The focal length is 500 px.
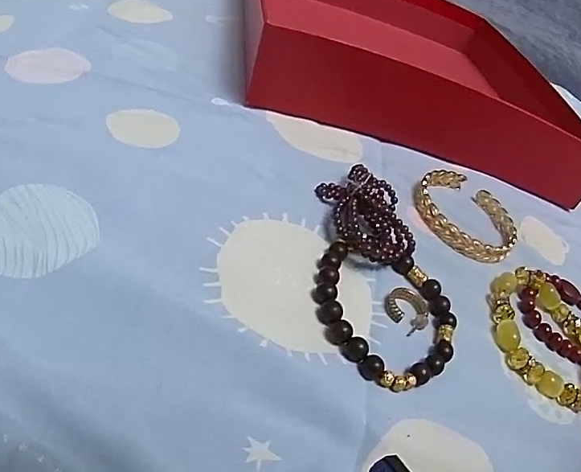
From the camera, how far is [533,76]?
1.218 feet

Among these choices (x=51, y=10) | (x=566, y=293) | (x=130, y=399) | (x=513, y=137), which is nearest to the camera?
(x=130, y=399)

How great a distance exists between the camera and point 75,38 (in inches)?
10.60

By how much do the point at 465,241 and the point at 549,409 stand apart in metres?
0.085

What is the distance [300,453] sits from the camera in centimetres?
13.3

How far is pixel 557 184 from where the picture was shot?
29.6 cm

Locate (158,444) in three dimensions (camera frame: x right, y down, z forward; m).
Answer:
(-0.034, 0.056, 0.121)

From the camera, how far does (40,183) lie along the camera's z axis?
17.5 cm

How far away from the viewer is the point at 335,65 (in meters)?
0.240

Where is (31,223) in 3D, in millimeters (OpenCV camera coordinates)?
(-91, -7, 160)

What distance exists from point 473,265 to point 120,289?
159mm

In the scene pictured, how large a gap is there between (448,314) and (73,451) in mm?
144

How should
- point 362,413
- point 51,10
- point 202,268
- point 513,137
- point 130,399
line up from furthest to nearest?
point 51,10, point 513,137, point 202,268, point 362,413, point 130,399

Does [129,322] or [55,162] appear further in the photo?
[55,162]

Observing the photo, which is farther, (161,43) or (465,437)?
(161,43)

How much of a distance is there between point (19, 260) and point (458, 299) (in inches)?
6.81

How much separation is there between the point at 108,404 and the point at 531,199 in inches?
11.10

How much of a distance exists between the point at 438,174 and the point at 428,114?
0.108 feet

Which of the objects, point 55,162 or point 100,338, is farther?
point 55,162

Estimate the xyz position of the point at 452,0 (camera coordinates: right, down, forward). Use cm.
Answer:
(36.6, -50.1, 93.5)

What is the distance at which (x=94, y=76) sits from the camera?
0.241m

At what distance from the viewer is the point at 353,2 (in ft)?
1.441

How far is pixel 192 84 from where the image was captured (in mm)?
259
